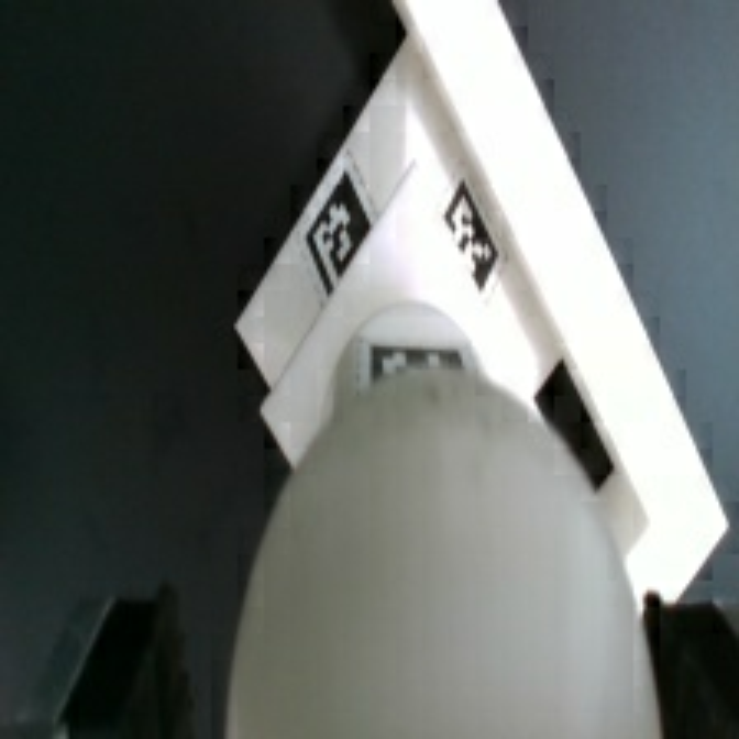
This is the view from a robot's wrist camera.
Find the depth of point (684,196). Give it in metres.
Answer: Approx. 0.194m
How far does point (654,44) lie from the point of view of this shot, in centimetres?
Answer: Approx. 18.6cm
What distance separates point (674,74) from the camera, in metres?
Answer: Approx. 0.188m
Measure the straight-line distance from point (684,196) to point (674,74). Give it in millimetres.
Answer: Approx. 25mm
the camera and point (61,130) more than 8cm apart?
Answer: Yes
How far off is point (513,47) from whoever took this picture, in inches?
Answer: Approx. 6.2in
